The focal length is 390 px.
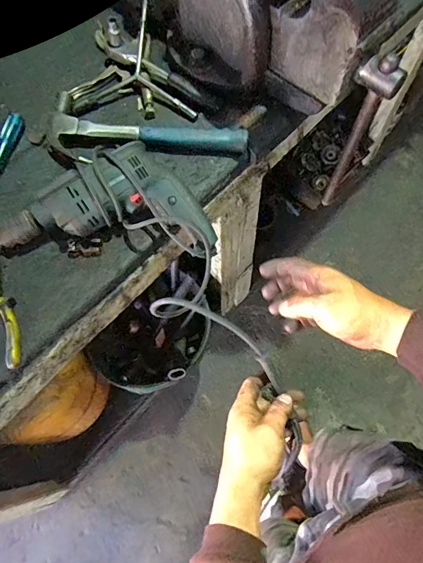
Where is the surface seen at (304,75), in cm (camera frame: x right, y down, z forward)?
(13.8, -30.4, 56.8)

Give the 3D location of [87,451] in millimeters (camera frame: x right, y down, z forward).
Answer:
(-355, 489, 1107)

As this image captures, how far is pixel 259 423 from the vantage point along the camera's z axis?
432 millimetres

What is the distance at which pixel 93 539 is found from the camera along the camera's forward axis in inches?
42.39

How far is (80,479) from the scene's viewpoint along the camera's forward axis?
3.567 feet

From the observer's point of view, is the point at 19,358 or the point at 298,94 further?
the point at 298,94

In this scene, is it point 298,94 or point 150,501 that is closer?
point 298,94

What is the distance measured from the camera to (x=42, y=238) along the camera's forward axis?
1.848 feet

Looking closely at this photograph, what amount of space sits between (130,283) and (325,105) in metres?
0.402

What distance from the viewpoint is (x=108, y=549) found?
107.1cm

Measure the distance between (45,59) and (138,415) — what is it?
0.929 metres

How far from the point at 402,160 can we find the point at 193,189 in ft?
3.635

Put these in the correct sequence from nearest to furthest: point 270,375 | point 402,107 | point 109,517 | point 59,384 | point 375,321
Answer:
point 375,321 → point 270,375 → point 59,384 → point 109,517 → point 402,107

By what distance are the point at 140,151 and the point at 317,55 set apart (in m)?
0.278

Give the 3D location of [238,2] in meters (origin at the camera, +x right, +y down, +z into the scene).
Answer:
(0.037, -0.379, 0.523)

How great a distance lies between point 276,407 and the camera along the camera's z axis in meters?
0.454

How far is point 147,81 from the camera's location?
63.6 cm

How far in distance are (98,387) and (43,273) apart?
1.557 feet

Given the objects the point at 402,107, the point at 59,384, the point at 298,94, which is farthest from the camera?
the point at 402,107

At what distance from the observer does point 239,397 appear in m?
0.474

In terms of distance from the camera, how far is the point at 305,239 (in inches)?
52.04

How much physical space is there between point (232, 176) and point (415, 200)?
40.13 inches

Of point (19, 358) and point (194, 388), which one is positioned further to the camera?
point (194, 388)
